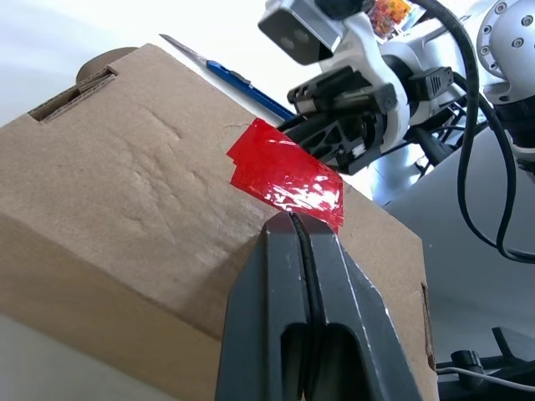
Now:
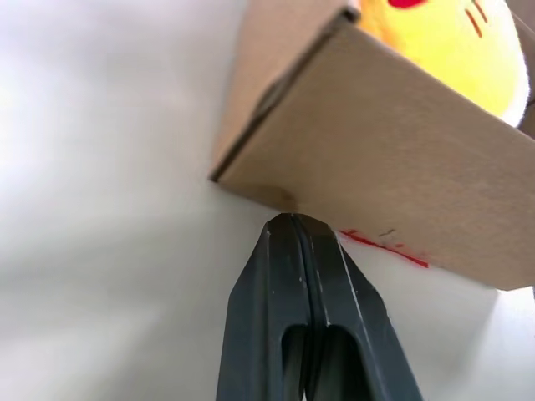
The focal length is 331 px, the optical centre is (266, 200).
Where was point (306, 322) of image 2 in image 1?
on the gripper
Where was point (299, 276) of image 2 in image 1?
on the gripper
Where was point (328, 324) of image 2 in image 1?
on the gripper
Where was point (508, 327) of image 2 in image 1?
out of view
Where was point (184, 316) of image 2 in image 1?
out of view
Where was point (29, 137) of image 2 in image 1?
out of view
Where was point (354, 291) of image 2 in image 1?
on the gripper
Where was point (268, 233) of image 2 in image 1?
on the gripper
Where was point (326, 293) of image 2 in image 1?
on the gripper
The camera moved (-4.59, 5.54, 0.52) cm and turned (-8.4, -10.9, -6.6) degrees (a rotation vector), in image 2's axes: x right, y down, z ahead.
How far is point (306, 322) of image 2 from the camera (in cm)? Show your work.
In image 1: it moves with the camera, so can't triangulate
Estimated depth ≈ 5.6 cm
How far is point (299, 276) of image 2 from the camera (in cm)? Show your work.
In image 1: it moves with the camera, so can't triangulate
Estimated depth ≈ 6.3 cm
